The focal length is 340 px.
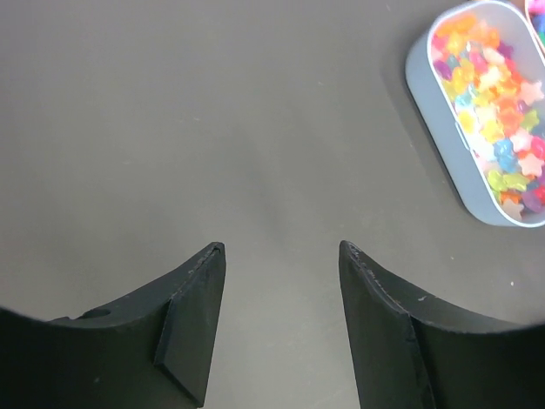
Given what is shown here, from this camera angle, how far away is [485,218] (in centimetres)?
29.1

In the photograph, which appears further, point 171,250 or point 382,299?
point 171,250

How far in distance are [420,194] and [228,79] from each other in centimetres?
19.6

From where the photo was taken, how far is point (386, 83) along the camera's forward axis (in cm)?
30.5

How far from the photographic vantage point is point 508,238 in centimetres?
31.3

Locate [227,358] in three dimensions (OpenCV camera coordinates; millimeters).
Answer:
(-36, 124, 271)

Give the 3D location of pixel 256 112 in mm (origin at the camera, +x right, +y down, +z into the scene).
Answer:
(-13, -77, 286)

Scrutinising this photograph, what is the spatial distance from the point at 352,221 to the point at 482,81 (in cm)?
17.3

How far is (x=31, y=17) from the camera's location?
0.27m

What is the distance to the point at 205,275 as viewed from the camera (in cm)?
11.3

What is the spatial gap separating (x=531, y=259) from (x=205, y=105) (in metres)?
0.33

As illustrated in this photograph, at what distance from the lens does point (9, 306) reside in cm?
25.1

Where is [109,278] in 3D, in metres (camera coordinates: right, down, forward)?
(-0.126, 0.057, 0.262)

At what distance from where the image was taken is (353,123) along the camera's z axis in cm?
29.8

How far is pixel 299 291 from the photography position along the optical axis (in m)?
0.28

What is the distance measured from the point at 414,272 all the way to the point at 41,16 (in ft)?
1.22

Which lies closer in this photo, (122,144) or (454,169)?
(122,144)

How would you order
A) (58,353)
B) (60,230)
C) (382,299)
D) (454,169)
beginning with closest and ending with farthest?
(58,353), (382,299), (60,230), (454,169)

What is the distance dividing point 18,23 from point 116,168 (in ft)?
0.43

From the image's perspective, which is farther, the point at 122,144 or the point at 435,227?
the point at 435,227

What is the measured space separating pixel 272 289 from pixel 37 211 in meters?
0.19

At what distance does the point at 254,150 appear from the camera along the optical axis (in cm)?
28.4

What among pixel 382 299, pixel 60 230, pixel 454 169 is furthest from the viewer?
pixel 454 169
